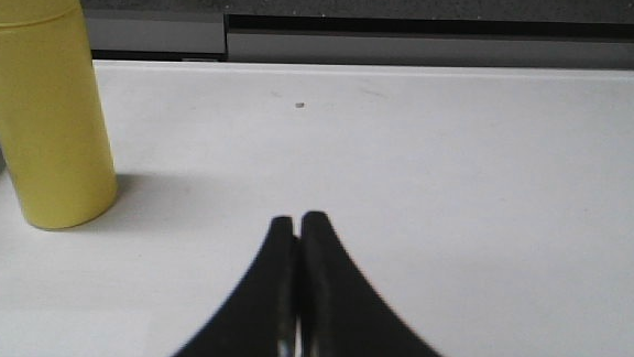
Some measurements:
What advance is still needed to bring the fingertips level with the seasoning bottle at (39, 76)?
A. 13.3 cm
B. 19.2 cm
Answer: B
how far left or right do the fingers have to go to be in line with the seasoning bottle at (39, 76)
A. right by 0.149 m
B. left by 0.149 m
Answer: B
